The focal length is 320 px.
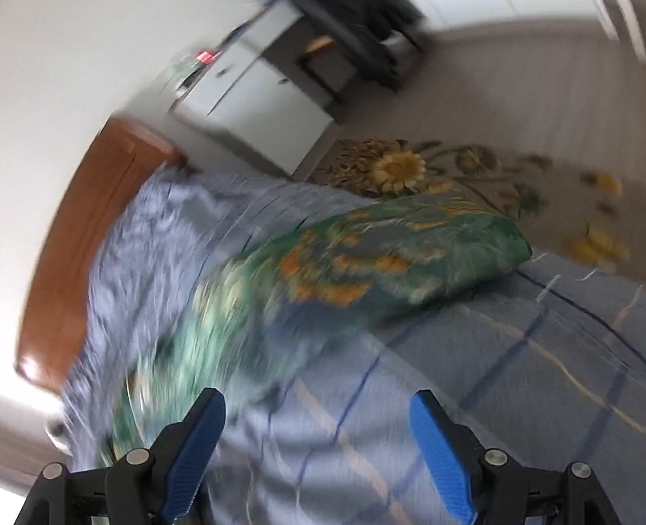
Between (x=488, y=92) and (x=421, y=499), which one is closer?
(x=421, y=499)

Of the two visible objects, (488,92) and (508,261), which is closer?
(508,261)

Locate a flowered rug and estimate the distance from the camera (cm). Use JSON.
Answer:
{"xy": [478, 180], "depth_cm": 80.3}

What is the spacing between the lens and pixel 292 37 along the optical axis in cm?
147.7

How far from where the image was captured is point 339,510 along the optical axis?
90mm

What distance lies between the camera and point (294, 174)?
5.261 ft

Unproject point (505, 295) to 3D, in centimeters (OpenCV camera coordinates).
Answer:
(8.8, 1.3, 13.6)

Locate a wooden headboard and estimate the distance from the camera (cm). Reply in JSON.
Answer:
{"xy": [78, 258], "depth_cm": 143.2}

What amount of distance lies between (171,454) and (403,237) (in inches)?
6.06

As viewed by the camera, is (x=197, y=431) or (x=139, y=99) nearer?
(x=197, y=431)

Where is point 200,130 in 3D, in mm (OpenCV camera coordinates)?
(-722, -815, 1722)

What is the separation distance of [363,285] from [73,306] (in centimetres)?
197.2

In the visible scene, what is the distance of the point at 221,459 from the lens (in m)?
0.164

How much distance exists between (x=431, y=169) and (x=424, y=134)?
221 mm

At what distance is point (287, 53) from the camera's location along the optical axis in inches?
59.40

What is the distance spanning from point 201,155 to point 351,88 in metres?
1.042

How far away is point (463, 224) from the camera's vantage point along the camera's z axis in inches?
6.34

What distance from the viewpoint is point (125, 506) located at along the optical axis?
0.140ft

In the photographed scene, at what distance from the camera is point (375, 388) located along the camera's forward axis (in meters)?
0.113
